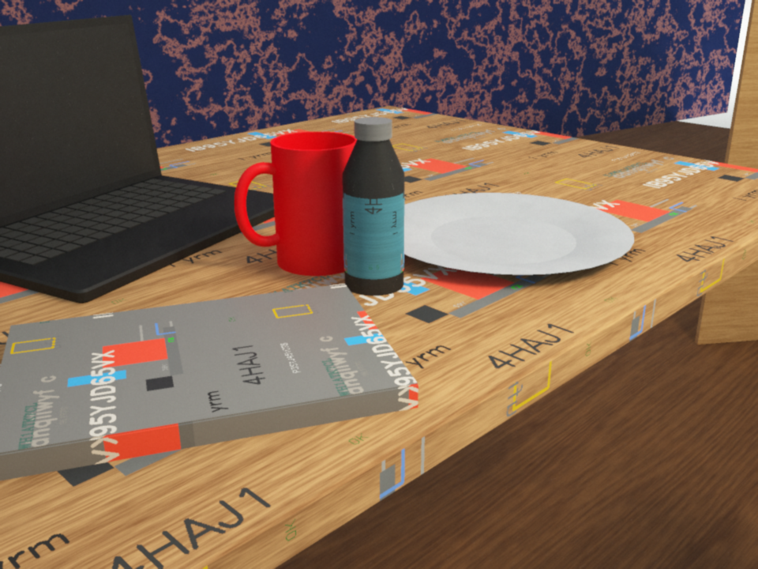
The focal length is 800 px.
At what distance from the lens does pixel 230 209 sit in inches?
33.10

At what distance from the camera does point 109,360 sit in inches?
20.47

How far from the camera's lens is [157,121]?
10.650 ft

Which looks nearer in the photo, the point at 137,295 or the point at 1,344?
the point at 1,344

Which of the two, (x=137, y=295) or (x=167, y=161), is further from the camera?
(x=167, y=161)

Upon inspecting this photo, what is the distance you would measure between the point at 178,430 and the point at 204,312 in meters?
0.152

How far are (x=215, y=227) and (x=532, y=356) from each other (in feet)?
1.203

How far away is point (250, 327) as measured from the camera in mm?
565

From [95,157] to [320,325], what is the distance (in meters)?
0.453

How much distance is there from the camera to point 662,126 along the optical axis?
4792 millimetres

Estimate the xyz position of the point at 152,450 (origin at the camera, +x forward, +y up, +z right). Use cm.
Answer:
(45.1, -9.4, -12.8)

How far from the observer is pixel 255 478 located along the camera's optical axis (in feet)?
1.413

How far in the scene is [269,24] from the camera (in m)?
3.365

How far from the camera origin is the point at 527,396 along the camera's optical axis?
0.546 m

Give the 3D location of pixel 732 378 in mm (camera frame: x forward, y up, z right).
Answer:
(1972, -232, 875)

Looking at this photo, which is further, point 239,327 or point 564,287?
point 564,287

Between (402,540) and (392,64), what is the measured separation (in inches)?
108.40
